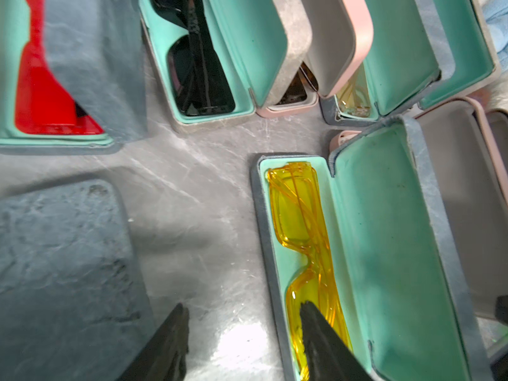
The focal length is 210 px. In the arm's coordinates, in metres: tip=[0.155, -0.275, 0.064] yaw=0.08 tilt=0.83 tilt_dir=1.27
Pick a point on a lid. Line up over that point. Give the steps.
Lid: pixel (92, 38)
Going straight down, the gripper lands at: (220, 292)
Error right in the image: about -0.069 m
Error up in the image: about 0.089 m
Image right, in the arm's axes = (cos(yaw), sin(yaw)) = (cos(0.08), sin(0.08)) = (0.997, 0.080)
Image up, in the arm's axes = (-sin(yaw), cos(yaw)) = (-0.080, 0.997)
Move = error right * image right + error up * image up = -0.069 * (0.997, 0.080) + 0.089 * (-0.080, 0.997) = (-0.076, 0.083) m
New position = tip + move = (0.155, -0.275) + (-0.076, 0.083) = (0.079, -0.192) m
Distance to move = sqrt((-0.076)^2 + 0.083^2) = 0.113 m
Already lined up (within 0.02 m)? 0.113 >= 0.02, so no
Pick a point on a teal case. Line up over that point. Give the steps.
Teal case: pixel (401, 283)
Going straight down, the gripper lands at: (220, 292)
Error right in the image: about 0.112 m
Error up in the image: about 0.006 m
Image right, in the arm's axes = (cos(yaw), sin(yaw)) = (cos(0.08), sin(0.08)) = (0.997, 0.080)
Image up, in the arm's axes = (-sin(yaw), cos(yaw)) = (-0.080, 0.997)
Move = error right * image right + error up * image up = 0.112 * (0.997, 0.080) + 0.006 * (-0.080, 0.997) = (0.111, 0.015) m
New position = tip + move = (0.155, -0.275) + (0.111, 0.015) = (0.266, -0.260) m
Distance to move = sqrt(0.111^2 + 0.015^2) = 0.112 m
Already lined up (within 0.02 m)? 0.112 >= 0.02, so no
